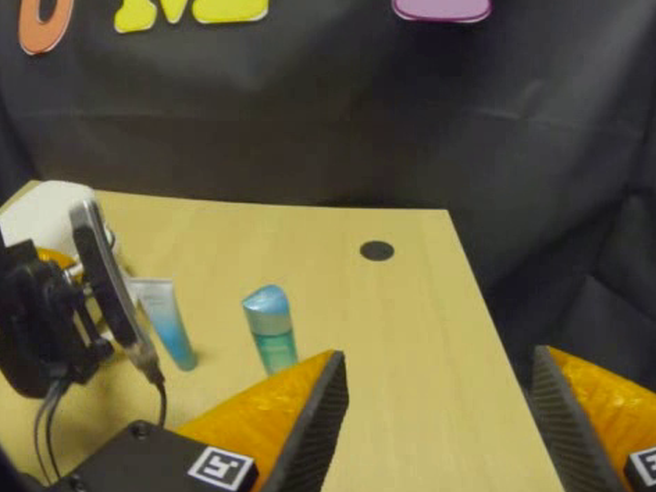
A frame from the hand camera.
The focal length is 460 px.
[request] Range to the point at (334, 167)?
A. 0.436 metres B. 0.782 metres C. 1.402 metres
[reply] B
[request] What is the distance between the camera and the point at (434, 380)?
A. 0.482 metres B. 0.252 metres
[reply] A
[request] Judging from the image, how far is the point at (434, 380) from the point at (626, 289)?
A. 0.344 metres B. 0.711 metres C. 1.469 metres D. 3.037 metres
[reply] B
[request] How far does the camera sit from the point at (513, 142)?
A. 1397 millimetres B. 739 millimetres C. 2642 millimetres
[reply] B
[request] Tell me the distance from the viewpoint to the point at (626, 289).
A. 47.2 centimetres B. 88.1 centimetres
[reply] B
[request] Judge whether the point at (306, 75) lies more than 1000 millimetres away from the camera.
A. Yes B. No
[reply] B
